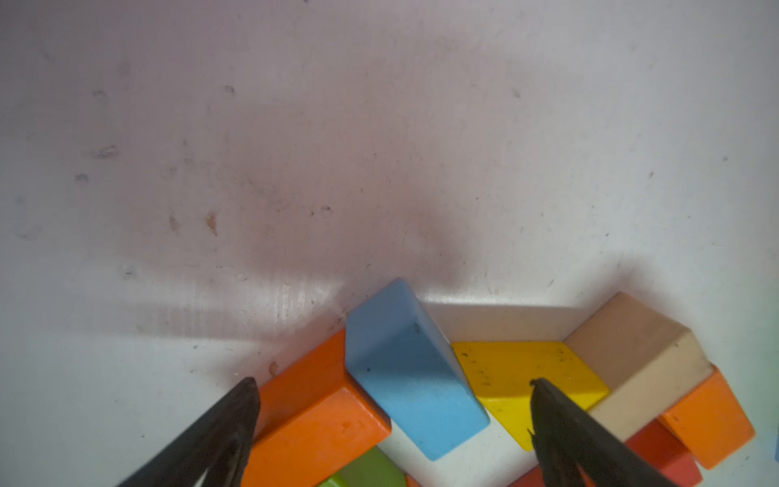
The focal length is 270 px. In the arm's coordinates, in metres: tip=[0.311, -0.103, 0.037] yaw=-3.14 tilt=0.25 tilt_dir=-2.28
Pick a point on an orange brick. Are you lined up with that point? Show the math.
Orange brick: pixel (320, 423)
Where the gripper would land: (391, 393)
Error right in the image ≈ -0.025 m
Error up in the image ≈ -0.007 m
Image right, in the arm's axes = (cos(yaw), sin(yaw)) = (cos(-3.14), sin(-3.14)) = (-1.000, -0.002)
Image up, in the arm's axes = (-sin(yaw), cos(yaw)) = (0.002, -1.000)
Move = error right × image right + error up × image up = -0.025 × (-1.000, -0.002) + (-0.007) × (0.002, -1.000) = (0.025, 0.007) m
New position = tip + move = (0.311, -0.103) + (0.025, 0.007) = (0.336, -0.096) m
Distance to move = √(0.025² + 0.007²) = 0.026 m
Lined up (within 0.02 m)? 0.026 ≥ 0.02, so no
